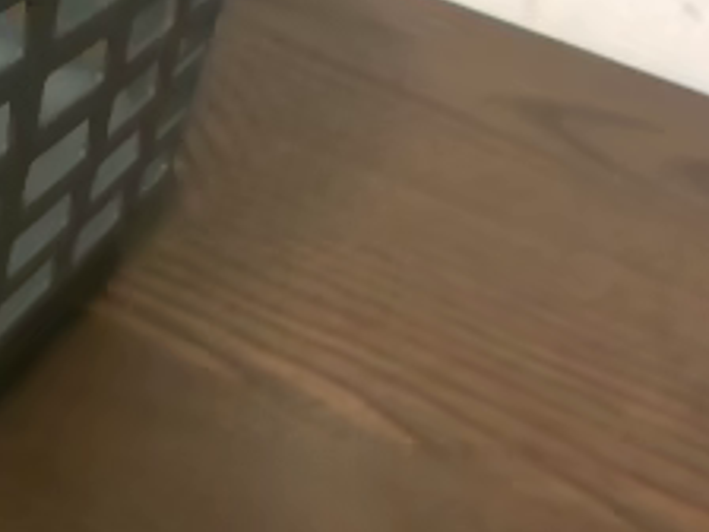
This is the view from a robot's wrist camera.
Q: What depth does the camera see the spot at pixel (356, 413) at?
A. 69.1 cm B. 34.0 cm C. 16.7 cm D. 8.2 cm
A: B
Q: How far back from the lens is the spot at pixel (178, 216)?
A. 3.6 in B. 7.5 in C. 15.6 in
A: C
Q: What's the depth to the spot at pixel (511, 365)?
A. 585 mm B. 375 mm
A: B
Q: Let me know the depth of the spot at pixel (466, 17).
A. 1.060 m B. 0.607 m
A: B
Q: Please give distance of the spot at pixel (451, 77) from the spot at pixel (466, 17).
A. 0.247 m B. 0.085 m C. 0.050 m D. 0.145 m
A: B
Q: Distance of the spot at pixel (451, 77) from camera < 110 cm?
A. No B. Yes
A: B
